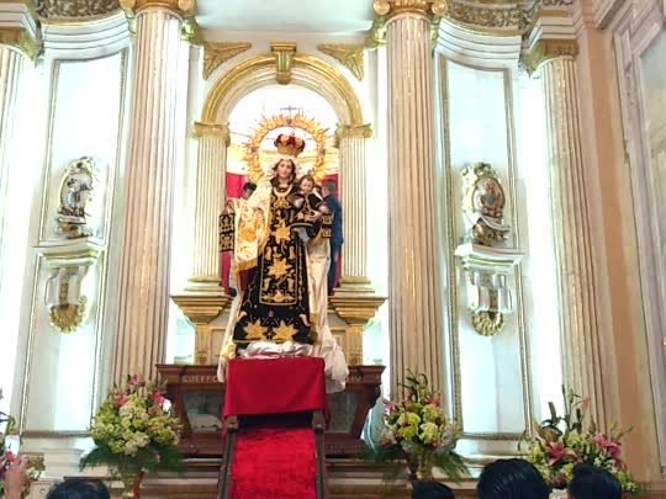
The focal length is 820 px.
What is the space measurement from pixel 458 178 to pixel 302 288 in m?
3.06

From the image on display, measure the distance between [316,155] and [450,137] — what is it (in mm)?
1735

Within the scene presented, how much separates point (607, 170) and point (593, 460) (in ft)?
13.2

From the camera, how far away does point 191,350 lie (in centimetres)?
953

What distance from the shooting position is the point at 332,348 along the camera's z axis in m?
7.42

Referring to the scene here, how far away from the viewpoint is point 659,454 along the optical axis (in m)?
7.83

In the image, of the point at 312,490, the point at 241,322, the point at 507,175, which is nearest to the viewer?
the point at 312,490

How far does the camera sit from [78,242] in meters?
9.39

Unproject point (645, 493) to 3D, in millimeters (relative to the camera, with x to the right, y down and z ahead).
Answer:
(2977, 2326, 7846)

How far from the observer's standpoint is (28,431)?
906cm

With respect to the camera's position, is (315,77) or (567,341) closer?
(567,341)

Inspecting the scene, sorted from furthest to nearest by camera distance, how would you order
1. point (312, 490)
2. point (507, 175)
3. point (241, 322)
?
1. point (507, 175)
2. point (241, 322)
3. point (312, 490)

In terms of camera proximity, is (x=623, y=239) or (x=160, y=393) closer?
(x=160, y=393)

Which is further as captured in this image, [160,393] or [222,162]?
[222,162]

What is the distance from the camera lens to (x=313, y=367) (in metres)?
6.75

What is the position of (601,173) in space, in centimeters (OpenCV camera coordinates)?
(296, -84, 909)

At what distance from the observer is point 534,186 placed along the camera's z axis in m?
10.1

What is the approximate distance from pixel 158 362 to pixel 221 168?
116 inches

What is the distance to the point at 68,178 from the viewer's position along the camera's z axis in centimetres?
978

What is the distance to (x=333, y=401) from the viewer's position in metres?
7.85

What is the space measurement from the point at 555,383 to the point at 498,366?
0.66m

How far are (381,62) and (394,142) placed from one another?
1.81m

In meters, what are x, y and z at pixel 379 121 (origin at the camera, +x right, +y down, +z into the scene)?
(0.59, -1.63, 10.40)
